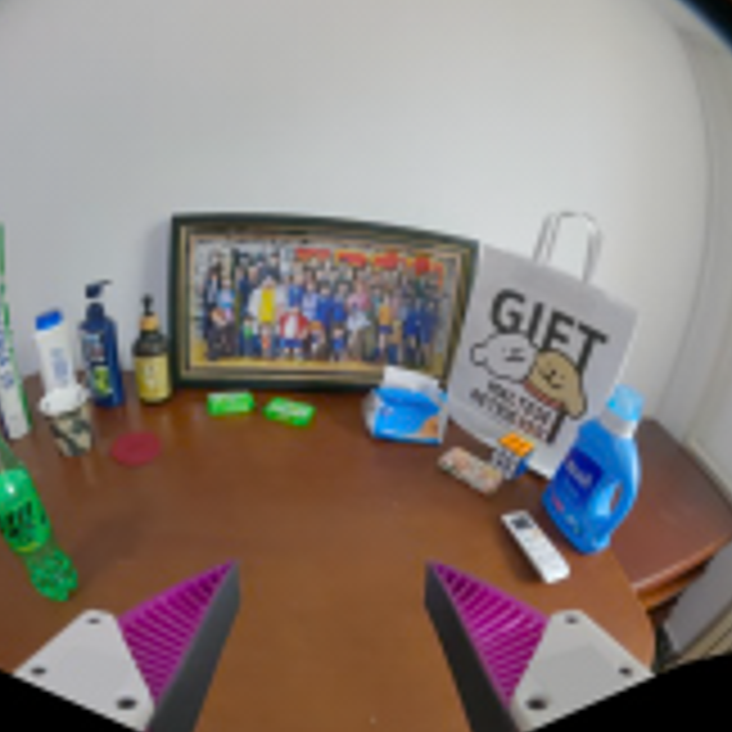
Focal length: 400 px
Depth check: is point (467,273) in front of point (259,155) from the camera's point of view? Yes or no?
no
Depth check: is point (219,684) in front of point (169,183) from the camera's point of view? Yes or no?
yes
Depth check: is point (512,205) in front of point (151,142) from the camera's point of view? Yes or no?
no
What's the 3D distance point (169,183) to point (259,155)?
19.0 cm
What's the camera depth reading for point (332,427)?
71.6 cm
